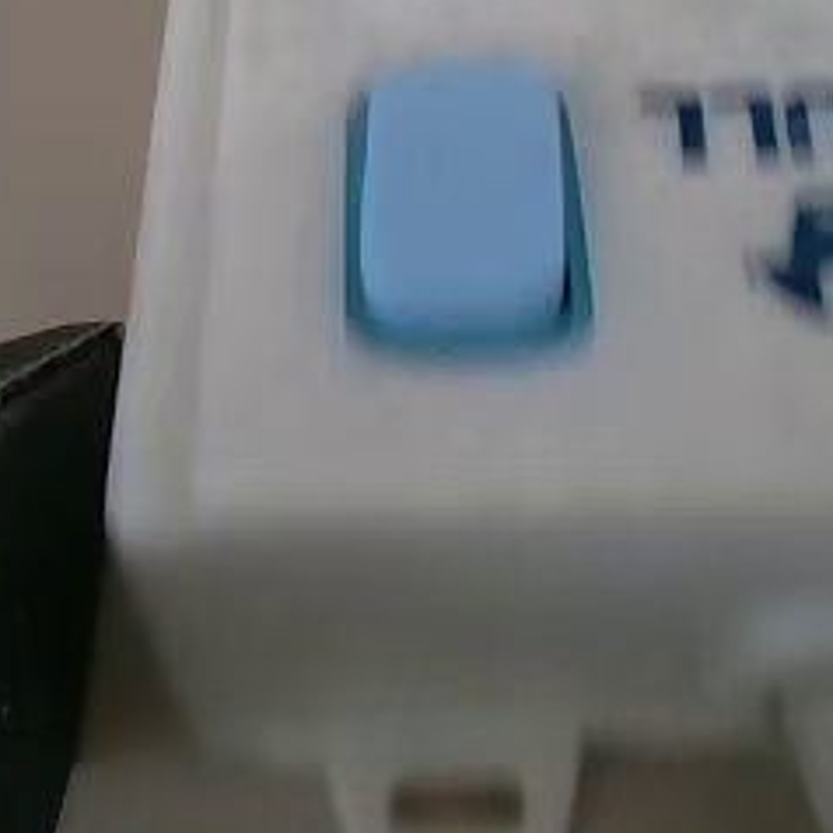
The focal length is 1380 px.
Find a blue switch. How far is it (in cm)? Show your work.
Position in the image: (467, 208)
Endpoints: (344, 208), (579, 208)
Size in pixels = 579 - 344 = 235 px
Actual size ≈ 1.4 cm
Distance from the camera = focal length × actual size / size in pixels = 1380 × 1.4 / 235 = 8.2 cm
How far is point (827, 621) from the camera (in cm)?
7.9
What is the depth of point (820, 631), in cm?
7.9
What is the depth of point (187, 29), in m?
0.088
